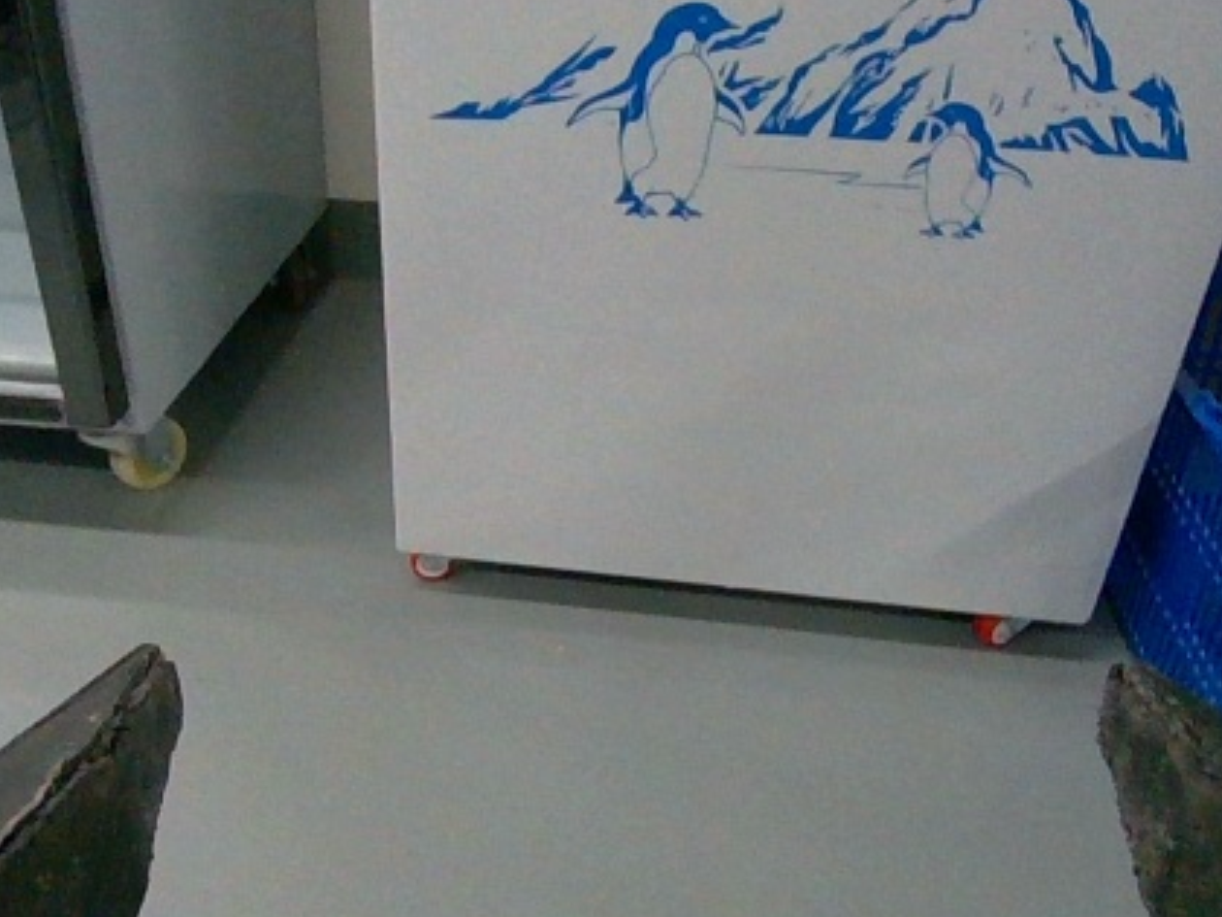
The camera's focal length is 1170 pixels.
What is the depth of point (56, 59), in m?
0.717
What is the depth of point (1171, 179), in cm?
64.3
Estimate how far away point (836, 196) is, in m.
0.687
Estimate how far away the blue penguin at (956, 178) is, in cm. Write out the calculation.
Real size ~ 6.2 cm
Edge pixels: (919, 128), (982, 212)
Size in the image = sqrt((982 - 919)**2 + (212 - 128)**2) = 105 px
Depth = focal length * real size / size in the image = 1170 * 6.2 / 105 = 69.1 cm
